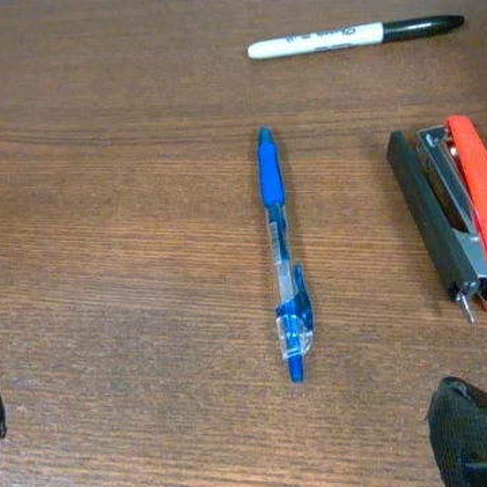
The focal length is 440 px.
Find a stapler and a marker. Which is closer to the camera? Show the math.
Stapler: at (456, 196), depth ≈ 20.1 cm
Marker: at (378, 33), depth ≈ 27.9 cm
Depths: 20.1 < 27.9
Closer to the camera: stapler
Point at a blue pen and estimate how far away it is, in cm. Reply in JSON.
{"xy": [294, 317], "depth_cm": 19.3}
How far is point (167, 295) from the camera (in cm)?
21.8
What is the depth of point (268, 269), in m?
0.22
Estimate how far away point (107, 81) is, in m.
0.31
